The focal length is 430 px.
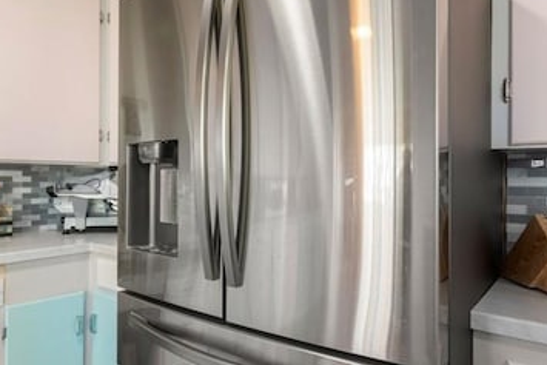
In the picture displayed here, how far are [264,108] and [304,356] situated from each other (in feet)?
1.74

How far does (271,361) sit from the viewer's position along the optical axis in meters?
0.95

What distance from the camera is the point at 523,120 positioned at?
125 cm

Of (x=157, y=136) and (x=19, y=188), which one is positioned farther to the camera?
(x=19, y=188)

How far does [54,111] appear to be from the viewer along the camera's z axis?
1.86 metres

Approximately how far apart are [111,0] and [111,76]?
0.39m

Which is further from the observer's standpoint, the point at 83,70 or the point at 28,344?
the point at 83,70

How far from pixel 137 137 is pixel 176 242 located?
0.33 m

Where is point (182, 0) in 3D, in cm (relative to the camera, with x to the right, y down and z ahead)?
(-24, -47, 109)

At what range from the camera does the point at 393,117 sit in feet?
2.66

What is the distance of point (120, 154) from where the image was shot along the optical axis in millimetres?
1286

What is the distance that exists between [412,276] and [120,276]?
0.87 meters

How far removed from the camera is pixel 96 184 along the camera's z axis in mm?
2223

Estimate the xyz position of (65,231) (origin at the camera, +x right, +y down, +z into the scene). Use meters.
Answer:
(-1.02, 0.24, 1.96)

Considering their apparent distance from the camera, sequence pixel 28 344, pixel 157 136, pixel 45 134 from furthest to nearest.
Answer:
pixel 45 134
pixel 28 344
pixel 157 136

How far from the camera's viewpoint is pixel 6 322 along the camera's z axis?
1.46 metres

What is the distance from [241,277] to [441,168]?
47 cm

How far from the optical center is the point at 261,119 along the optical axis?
0.95 meters

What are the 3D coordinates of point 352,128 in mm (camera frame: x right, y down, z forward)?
(142, -102, 847)

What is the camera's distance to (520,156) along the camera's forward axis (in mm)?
1464

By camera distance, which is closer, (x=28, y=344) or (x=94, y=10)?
(x=28, y=344)

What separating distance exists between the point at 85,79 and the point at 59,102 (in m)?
0.19

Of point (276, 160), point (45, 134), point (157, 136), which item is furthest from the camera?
point (45, 134)
